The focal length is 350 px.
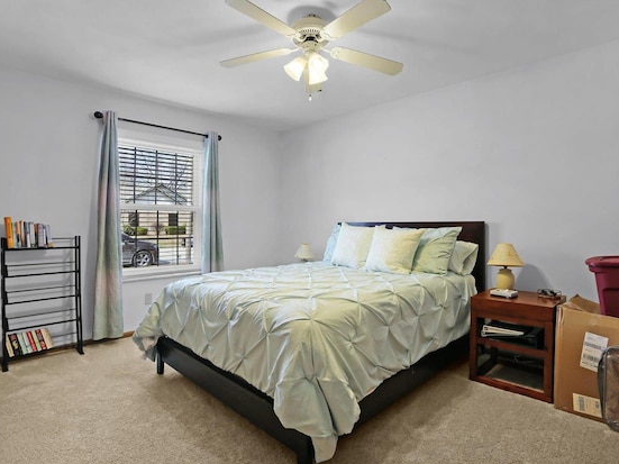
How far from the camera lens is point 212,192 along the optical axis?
4187 mm

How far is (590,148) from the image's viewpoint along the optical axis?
261cm

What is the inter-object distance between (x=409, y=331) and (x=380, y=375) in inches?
16.1

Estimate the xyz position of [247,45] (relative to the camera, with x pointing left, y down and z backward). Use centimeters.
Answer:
(46, -138, -261)

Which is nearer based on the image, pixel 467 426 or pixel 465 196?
pixel 467 426

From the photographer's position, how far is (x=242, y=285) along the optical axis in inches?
92.0

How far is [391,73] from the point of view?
2.35m

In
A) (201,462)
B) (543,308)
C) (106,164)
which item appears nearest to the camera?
(201,462)

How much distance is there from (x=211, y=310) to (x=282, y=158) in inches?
131

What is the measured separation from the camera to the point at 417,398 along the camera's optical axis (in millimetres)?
2281

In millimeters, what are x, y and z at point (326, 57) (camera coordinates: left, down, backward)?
(-137, -1402, -2828)

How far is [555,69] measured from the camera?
2749 millimetres

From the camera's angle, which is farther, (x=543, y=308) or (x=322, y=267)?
(x=322, y=267)

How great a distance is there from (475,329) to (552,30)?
2.13m

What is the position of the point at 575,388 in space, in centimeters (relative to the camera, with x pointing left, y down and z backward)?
(-157, 92, -207)

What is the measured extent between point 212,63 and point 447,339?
284 cm

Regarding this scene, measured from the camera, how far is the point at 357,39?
252cm

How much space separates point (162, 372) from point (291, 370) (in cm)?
163

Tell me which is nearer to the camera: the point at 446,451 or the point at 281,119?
the point at 446,451

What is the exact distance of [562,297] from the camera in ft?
8.21

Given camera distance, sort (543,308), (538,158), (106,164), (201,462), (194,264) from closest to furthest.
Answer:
(201,462) → (543,308) → (538,158) → (106,164) → (194,264)

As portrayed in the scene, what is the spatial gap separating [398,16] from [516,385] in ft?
8.41

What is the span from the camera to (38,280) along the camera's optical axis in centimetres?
314
